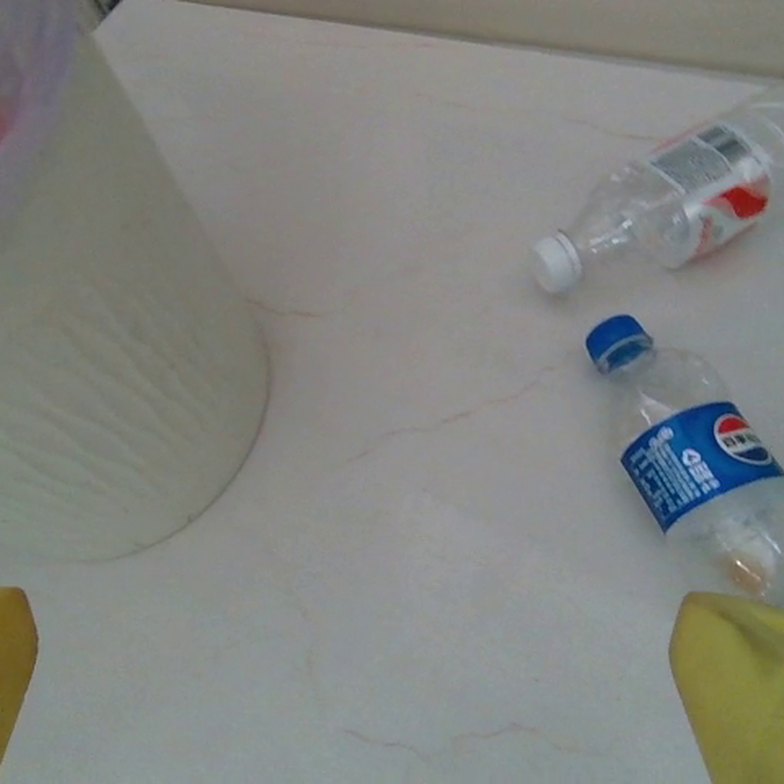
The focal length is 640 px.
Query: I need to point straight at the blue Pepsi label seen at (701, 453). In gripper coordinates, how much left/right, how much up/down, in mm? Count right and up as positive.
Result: [154, -78]
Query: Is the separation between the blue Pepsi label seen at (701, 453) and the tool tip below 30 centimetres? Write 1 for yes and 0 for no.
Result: 1
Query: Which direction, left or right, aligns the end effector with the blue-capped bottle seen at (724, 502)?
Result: right
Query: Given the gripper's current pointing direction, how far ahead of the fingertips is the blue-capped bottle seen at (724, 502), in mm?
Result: 152
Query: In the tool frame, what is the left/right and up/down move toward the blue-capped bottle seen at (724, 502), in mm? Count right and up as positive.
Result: [158, -90]
